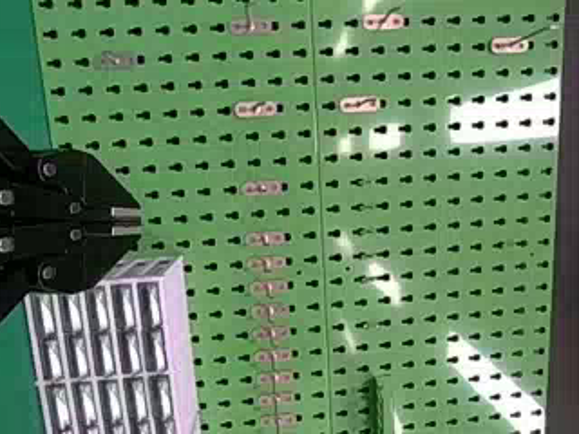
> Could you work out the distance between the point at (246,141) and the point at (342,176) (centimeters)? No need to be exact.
20 cm
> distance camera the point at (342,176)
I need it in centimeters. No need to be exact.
77 cm
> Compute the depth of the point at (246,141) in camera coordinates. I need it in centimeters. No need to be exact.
75 cm
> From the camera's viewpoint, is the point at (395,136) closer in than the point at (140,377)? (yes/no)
no
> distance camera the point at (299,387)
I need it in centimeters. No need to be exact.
82 cm
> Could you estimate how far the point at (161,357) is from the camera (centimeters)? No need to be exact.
63 cm
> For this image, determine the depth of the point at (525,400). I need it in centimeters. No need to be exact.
86 cm
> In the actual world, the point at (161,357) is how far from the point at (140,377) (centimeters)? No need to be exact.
6 cm
